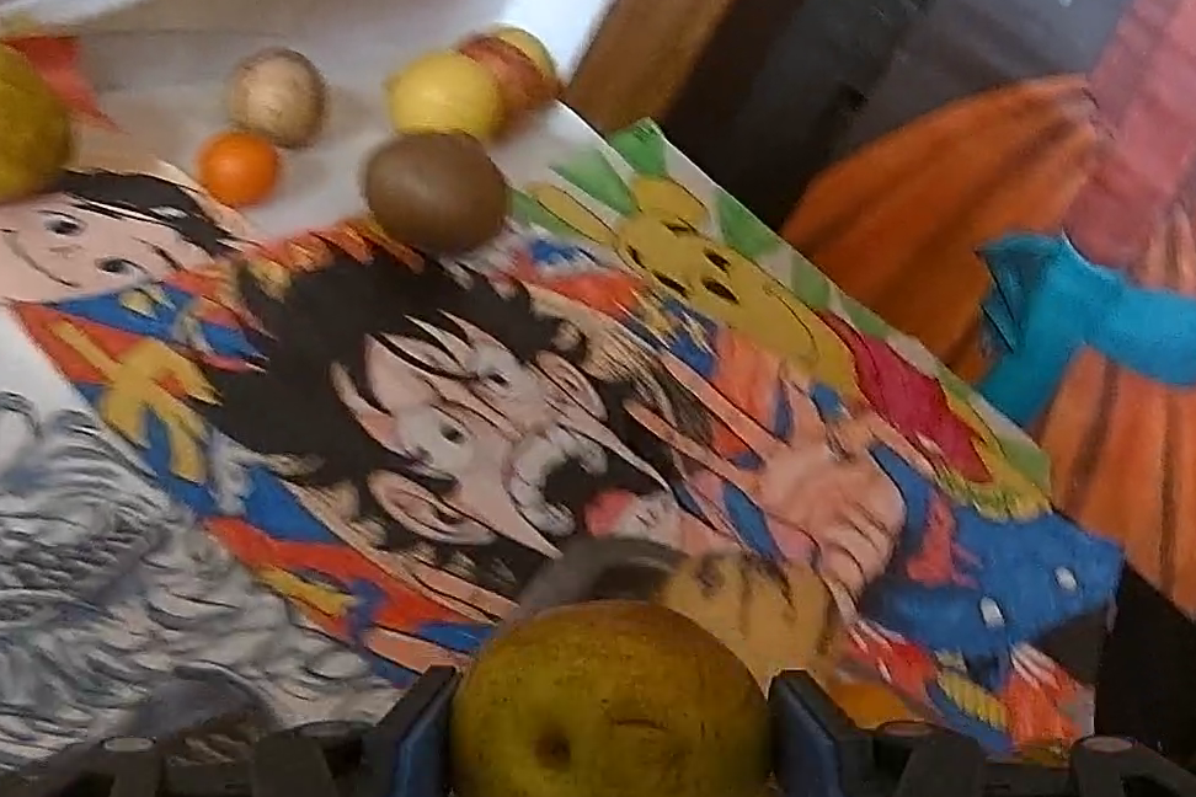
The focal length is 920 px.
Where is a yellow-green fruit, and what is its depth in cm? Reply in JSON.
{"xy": [612, 739], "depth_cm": 11.7}
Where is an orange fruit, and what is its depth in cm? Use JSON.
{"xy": [236, 161], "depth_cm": 31.0}
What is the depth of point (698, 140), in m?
0.810
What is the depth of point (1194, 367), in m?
0.727
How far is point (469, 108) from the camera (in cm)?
44.4
